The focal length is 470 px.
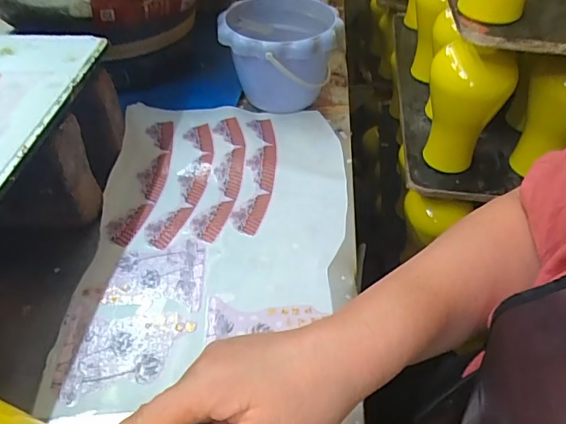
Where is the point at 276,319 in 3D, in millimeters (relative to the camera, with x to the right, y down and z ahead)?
(-6, 95, 419)

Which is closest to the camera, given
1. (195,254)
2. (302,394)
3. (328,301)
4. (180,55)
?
(302,394)

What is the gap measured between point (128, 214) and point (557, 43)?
47.7 centimetres

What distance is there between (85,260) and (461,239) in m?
0.35

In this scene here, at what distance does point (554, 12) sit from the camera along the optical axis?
0.51m

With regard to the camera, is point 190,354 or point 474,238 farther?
point 190,354

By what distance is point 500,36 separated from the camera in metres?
0.47

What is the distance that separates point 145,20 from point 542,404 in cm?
55.8

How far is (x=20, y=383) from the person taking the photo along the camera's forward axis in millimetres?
381

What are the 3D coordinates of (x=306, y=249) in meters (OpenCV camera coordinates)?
(0.023, 0.038, 0.473)

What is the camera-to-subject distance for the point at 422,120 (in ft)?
2.53

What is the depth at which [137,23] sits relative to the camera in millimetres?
572

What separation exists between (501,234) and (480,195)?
33.2cm

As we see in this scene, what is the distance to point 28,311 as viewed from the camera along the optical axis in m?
0.43

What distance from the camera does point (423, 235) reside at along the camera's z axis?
752mm

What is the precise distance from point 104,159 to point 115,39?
17.0cm

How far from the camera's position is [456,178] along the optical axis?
668 millimetres

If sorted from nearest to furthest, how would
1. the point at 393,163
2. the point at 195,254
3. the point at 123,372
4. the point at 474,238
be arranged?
1. the point at 474,238
2. the point at 123,372
3. the point at 195,254
4. the point at 393,163

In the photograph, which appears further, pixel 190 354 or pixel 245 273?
pixel 245 273

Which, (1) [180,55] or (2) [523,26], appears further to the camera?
(1) [180,55]

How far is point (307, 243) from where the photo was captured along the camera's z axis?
18.86 inches

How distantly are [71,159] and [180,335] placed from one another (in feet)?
0.63

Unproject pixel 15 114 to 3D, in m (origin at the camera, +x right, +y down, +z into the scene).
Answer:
(-0.228, -0.084, 0.412)
